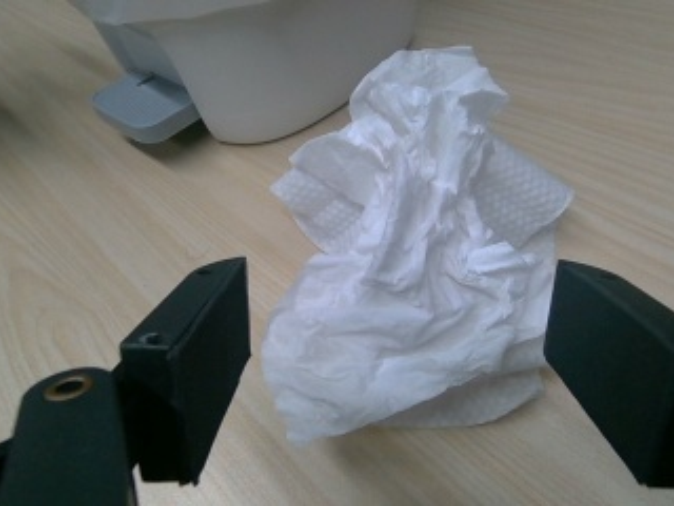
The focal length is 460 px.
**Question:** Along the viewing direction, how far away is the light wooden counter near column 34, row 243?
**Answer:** Approx. 245 millimeters

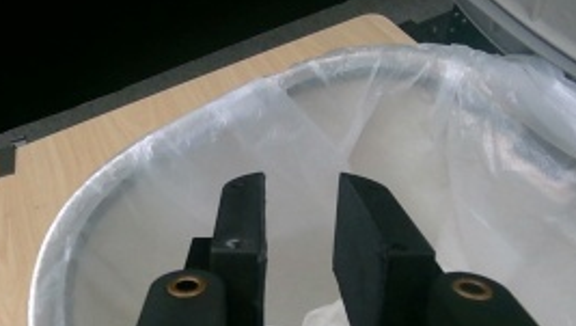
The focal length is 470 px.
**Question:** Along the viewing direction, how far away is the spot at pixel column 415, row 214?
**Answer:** Approx. 265 millimeters

